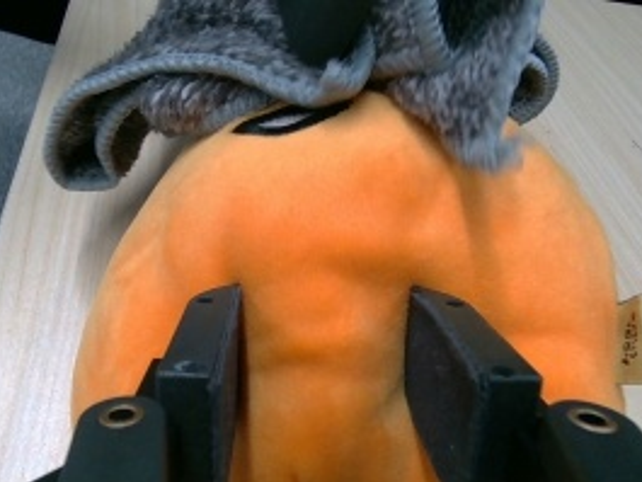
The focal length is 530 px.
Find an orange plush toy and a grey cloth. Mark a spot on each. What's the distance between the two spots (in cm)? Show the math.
Orange plush toy: pixel (362, 194), depth ≈ 9.8 cm
Grey cloth: pixel (454, 54), depth ≈ 9.7 cm
Offset in the image plane ≈ 3.1 cm
Depth offset = 9.8 − 9.7 = 0.1 cm
Total distance = √(offset in the image plane² + depth offset²) = √(3.1² + 0.1²) = 3.1 cm
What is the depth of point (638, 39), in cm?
43.3
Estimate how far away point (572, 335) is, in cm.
9.6
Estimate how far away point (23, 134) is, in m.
1.23
